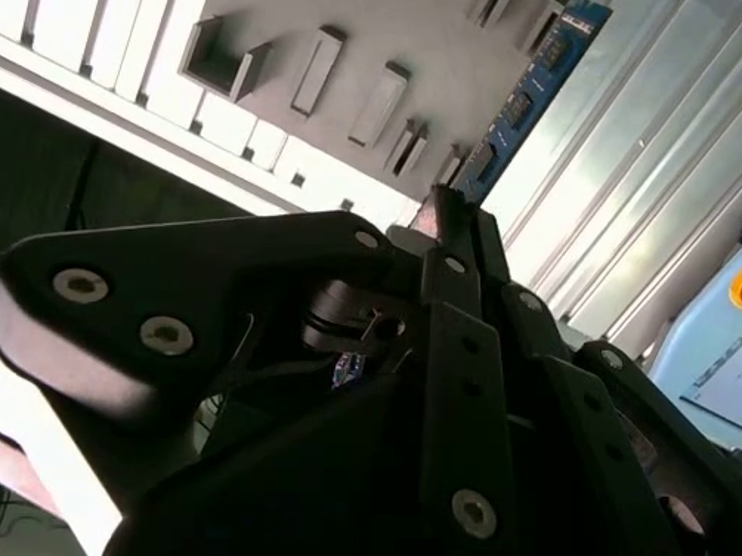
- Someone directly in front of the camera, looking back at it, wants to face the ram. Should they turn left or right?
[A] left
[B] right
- A
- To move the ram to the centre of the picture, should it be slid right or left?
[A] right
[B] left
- B
